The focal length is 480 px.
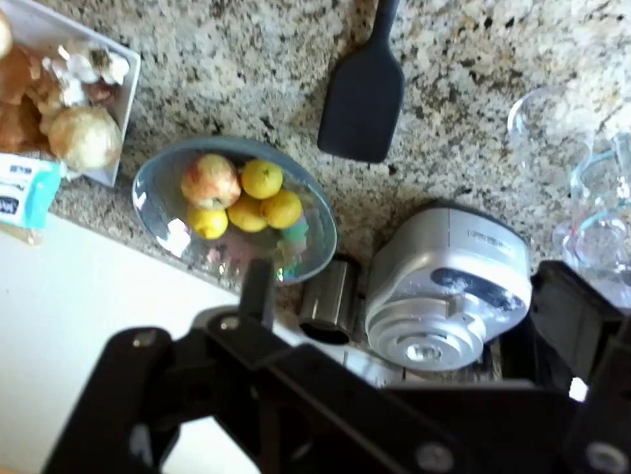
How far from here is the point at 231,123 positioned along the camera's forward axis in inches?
26.69

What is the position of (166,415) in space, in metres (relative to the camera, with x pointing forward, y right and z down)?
(0.112, -0.035, 0.042)

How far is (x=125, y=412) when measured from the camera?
3.37 inches

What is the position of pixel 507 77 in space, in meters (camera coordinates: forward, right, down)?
(0.546, 0.218, -0.181)

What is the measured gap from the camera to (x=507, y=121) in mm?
587

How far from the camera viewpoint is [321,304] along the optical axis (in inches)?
31.99

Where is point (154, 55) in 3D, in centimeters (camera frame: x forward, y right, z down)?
(61.4, -20.6, -23.1)

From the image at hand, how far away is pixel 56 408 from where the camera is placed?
658 millimetres

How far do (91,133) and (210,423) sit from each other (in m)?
0.477

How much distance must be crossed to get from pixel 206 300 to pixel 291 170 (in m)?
0.326

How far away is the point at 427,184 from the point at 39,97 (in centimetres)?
54.2

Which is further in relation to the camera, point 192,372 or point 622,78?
point 622,78

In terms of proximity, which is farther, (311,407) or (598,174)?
(598,174)

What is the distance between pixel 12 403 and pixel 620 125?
0.836m

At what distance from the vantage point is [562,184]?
2.099 feet

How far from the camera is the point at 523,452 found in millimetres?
80

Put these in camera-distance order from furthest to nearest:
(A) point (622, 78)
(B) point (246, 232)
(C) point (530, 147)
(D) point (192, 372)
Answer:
1. (B) point (246, 232)
2. (C) point (530, 147)
3. (A) point (622, 78)
4. (D) point (192, 372)

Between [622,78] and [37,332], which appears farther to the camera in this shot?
[37,332]

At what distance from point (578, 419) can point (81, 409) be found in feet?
0.278

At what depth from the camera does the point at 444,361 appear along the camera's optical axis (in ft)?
2.430

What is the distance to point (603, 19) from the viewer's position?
1.590 ft

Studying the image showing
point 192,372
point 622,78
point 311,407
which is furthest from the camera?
point 622,78

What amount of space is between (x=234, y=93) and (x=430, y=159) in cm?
27.6
